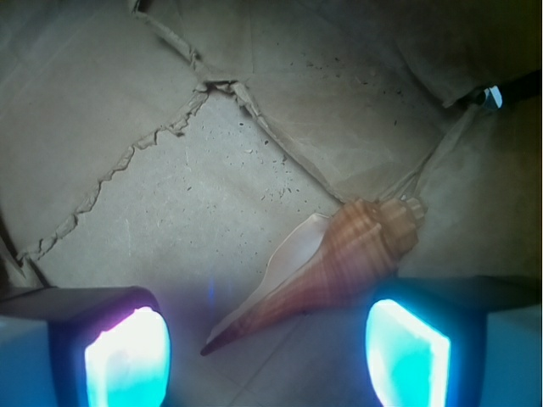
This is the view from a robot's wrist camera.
Quick one: depth of the spot at [379, 68]? [cm]
11.2

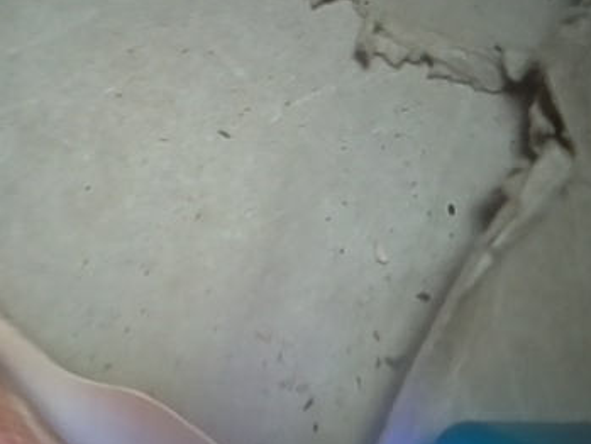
Quick one: depth of the spot at [229, 111]? [cm]
8.3

